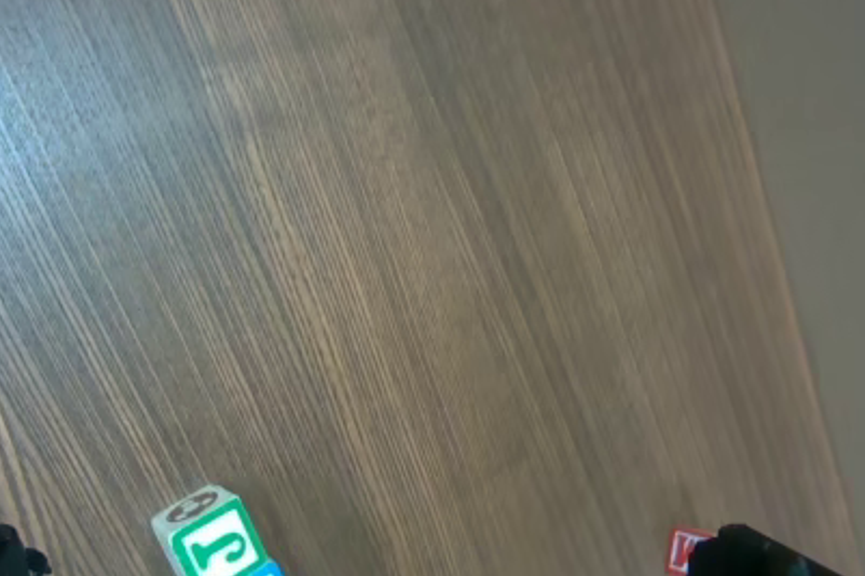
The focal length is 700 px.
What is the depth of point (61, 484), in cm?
26.2
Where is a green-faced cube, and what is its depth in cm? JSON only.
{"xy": [206, 531], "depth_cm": 25.8}
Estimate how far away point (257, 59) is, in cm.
31.0
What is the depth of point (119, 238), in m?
0.28
